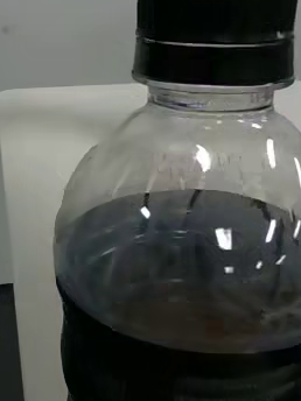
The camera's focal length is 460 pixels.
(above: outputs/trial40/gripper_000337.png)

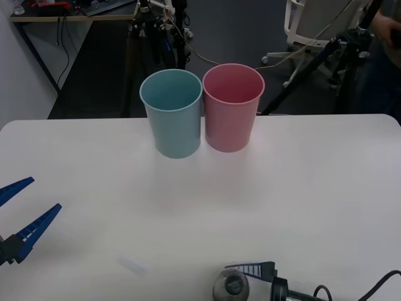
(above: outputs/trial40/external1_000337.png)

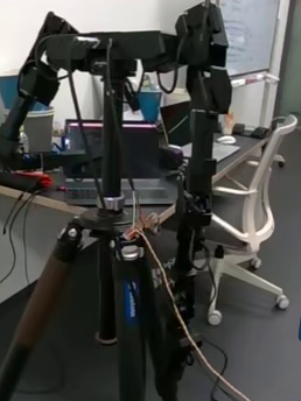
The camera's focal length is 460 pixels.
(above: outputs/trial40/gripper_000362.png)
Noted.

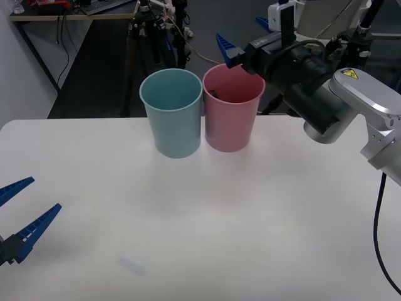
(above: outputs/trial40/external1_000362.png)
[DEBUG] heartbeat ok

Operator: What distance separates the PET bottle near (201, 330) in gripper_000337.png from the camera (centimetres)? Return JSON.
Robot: {"answer_cm": 8.1}
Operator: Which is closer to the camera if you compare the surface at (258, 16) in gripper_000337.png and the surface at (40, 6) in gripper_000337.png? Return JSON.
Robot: {"answer": "surface at (258, 16) in gripper_000337.png"}
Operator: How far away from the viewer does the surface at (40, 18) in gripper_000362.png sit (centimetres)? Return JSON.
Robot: {"answer_cm": 189.7}
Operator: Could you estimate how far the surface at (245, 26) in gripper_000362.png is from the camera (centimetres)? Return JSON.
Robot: {"answer_cm": 353.2}
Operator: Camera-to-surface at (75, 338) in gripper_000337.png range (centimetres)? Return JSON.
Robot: {"answer_cm": 9.5}
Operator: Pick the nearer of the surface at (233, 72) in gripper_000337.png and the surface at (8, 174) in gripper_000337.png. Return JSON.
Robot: {"answer": "surface at (233, 72) in gripper_000337.png"}
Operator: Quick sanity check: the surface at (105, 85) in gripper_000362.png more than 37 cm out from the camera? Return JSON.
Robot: {"answer": true}
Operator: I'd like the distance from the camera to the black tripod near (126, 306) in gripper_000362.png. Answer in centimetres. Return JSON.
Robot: {"answer_cm": 69.7}
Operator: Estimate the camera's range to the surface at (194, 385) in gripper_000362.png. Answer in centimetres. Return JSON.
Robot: {"answer_cm": 174.4}
